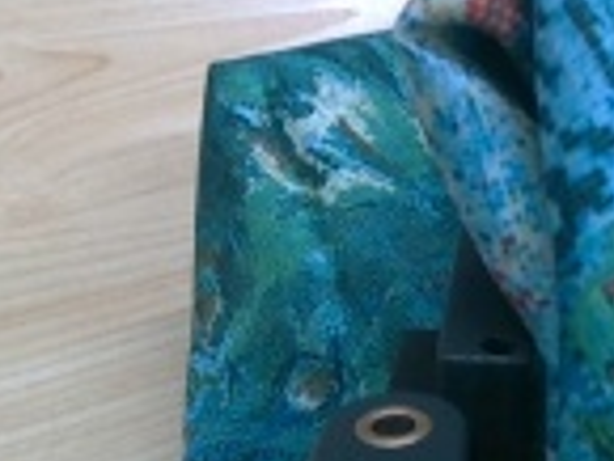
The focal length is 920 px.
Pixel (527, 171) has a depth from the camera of 8.5cm.
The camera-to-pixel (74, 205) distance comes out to 22.6cm.
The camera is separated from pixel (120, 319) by 20.7cm.
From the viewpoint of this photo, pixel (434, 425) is 7.4cm away.
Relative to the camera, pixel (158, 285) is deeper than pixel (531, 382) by 13.4cm.
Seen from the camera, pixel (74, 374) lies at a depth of 19.9cm.
